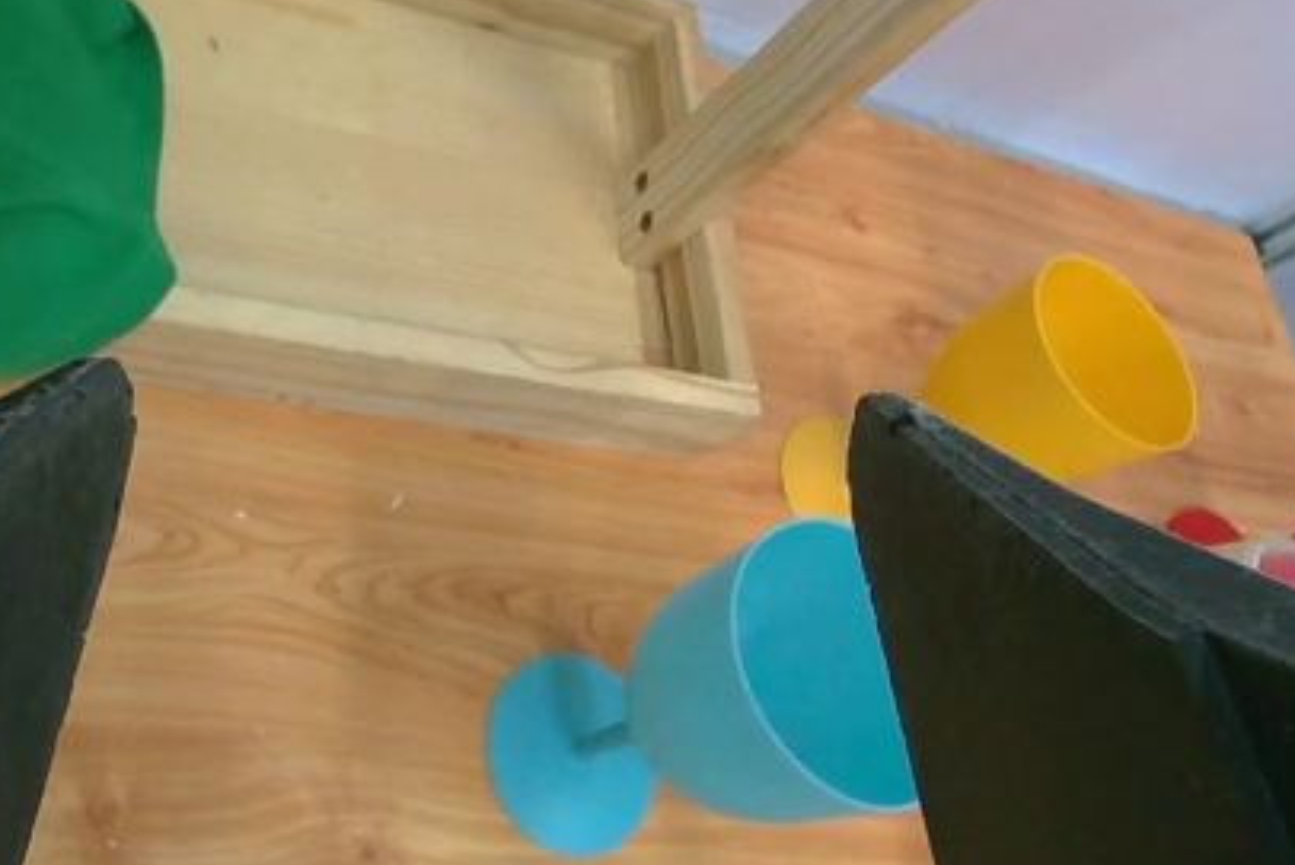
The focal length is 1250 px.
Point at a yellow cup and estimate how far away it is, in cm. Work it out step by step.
Pixel: (1060, 413)
Endpoints: (979, 314), (1188, 436)
Size in pixels = sqrt((1188 - 979)^2 + (436 - 314)^2) = 242 px
True size: about 9.1 cm
Depth = focal length * true size / size in pixels = 1250 * 9.1 / 242 = 47.0 cm
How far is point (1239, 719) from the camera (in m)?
0.07
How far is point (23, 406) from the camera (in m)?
0.12
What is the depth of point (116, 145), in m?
0.48
